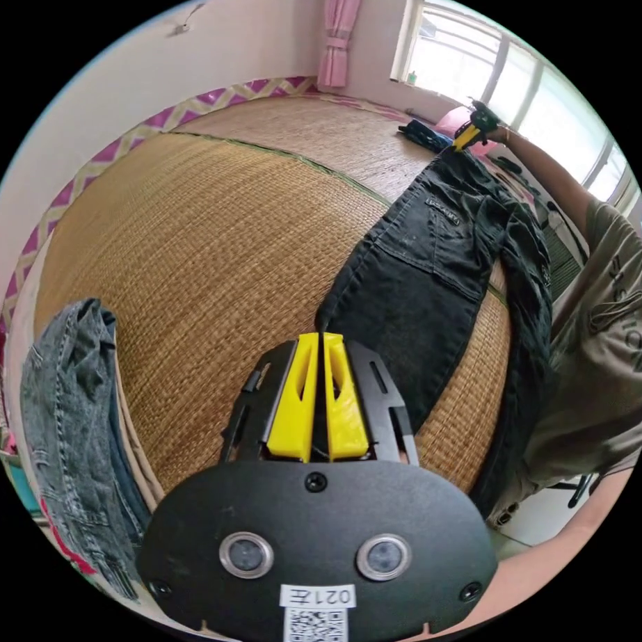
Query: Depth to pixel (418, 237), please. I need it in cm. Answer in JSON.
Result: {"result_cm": 31.7}
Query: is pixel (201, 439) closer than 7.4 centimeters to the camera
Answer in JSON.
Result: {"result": false}
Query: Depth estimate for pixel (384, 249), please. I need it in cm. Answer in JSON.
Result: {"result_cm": 29.1}
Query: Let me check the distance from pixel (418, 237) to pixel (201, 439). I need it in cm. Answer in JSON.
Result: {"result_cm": 45.7}
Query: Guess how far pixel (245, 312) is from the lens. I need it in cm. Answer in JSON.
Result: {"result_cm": 24.5}
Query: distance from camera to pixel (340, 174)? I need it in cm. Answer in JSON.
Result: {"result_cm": 38.7}
